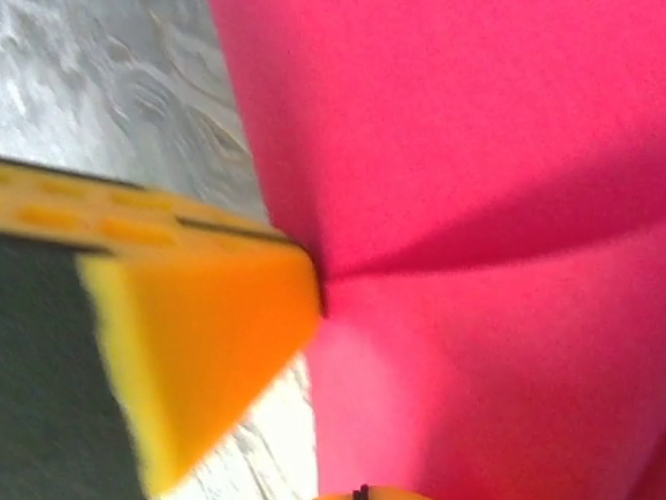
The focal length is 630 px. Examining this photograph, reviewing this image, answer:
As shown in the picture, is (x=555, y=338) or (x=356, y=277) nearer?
(x=555, y=338)

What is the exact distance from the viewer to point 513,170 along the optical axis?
0.074 m

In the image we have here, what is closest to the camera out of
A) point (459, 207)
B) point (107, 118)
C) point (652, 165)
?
point (652, 165)

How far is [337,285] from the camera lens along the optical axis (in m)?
0.104

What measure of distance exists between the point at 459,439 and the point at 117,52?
126 mm

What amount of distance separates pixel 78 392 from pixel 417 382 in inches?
1.84

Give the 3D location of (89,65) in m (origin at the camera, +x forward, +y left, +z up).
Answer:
(0.176, 0.066, 0.050)

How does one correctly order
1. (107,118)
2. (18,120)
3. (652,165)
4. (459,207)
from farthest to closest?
(18,120) → (107,118) → (459,207) → (652,165)

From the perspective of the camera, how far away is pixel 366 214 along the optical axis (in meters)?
0.095

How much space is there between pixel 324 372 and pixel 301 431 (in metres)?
0.017

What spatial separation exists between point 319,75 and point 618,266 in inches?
2.15

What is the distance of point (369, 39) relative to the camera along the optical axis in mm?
89

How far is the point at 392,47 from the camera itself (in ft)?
0.281

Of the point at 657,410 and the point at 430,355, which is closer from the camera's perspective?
the point at 657,410

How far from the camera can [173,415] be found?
0.083 meters

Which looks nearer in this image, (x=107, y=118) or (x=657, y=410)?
(x=657, y=410)

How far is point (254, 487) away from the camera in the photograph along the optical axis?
0.471 feet

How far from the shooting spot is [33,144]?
0.236 meters

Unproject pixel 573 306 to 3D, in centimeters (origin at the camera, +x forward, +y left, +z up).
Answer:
(7.0, -2.7, -0.6)

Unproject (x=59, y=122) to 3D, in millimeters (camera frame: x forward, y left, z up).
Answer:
(206, 87, 41)

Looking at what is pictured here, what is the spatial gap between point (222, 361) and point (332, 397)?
0.029 meters

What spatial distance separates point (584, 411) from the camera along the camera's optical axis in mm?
71
